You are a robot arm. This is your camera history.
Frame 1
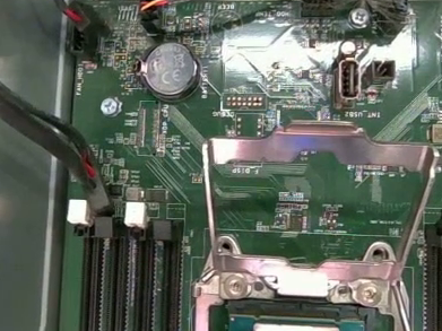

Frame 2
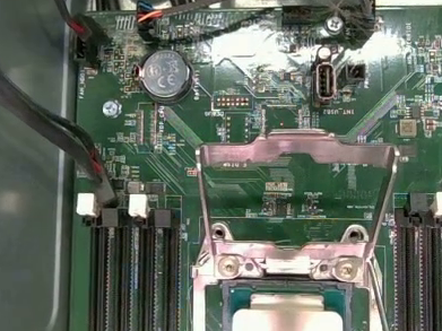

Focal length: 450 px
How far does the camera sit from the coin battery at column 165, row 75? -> 7.1 in
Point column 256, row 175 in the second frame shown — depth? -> 7.3 in
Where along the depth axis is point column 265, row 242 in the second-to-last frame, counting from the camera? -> 6.5 in
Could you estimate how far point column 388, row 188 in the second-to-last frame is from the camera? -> 6.4 in
